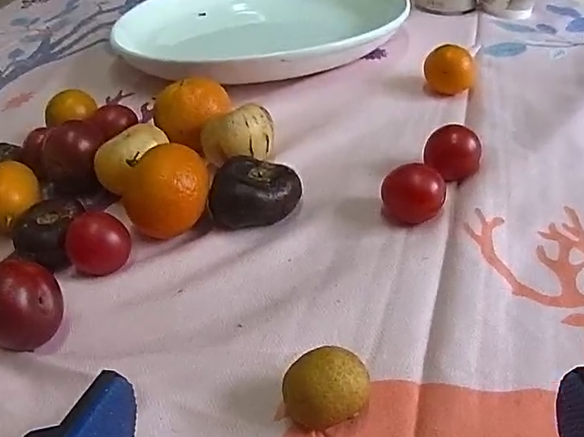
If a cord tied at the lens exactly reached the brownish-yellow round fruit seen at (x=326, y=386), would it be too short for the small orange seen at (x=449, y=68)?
yes
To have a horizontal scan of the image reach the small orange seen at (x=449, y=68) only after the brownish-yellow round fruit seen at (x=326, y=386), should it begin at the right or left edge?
left
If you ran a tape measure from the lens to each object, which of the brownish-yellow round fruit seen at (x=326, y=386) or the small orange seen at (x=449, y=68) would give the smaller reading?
the brownish-yellow round fruit
